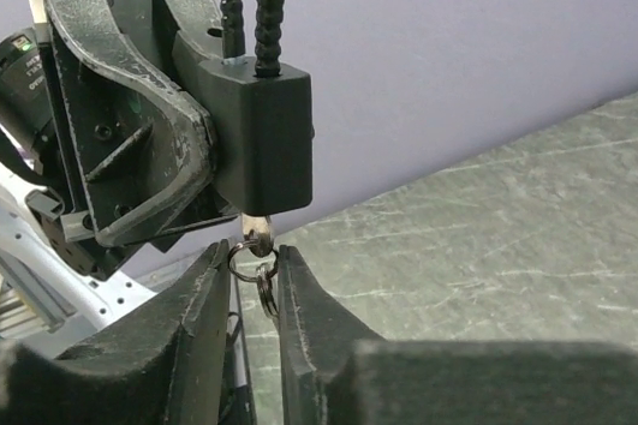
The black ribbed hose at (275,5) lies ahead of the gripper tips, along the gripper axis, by 2.4 centimeters.
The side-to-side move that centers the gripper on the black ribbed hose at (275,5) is 0.6 centimeters to the right.
